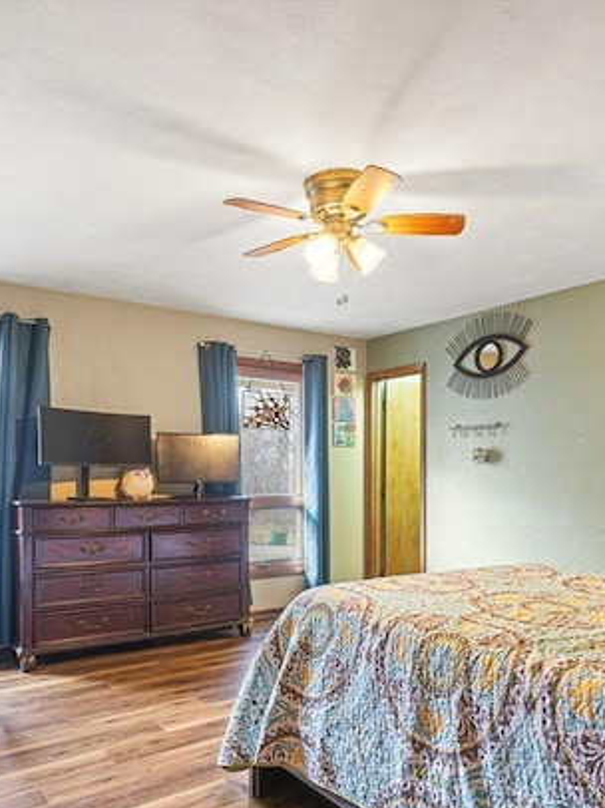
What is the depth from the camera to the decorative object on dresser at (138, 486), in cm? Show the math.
Edge pixels: (116, 485), (156, 484)
Physical size across the view ≈ 27.6 cm
Size in pixels = √((156 − 116)² + (485 − 484)²) = 40 px
Focal length ≈ 680 px
Depth = focal length × physical size ÷ size in pixels = 680 × 27.6 ÷ 40 = 469.2 cm
